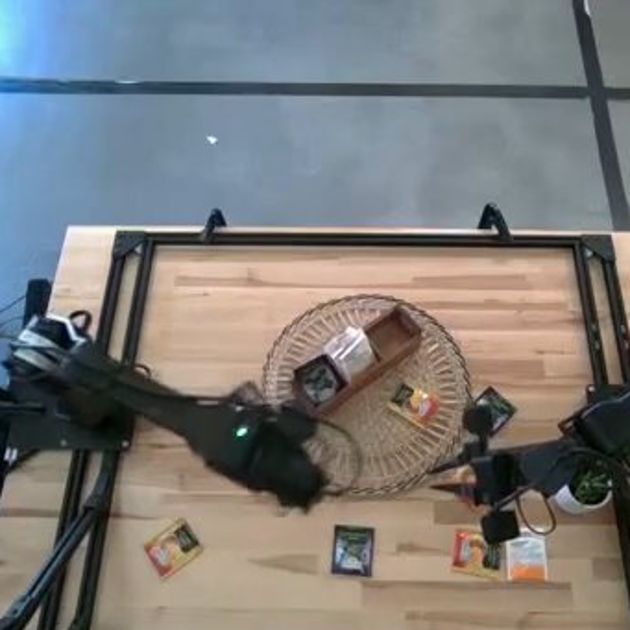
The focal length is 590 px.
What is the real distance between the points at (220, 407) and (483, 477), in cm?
35.0
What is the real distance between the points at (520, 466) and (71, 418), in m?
0.67
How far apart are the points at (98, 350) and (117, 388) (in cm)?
4.8
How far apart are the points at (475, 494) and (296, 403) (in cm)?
27.9
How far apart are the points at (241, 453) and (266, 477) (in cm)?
6.2
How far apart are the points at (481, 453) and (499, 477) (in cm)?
6.7
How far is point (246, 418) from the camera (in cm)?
65.7
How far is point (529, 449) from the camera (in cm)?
80.4
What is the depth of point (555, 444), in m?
0.72
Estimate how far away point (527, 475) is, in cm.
79.1
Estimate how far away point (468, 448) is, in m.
0.83
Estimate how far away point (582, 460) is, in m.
0.75
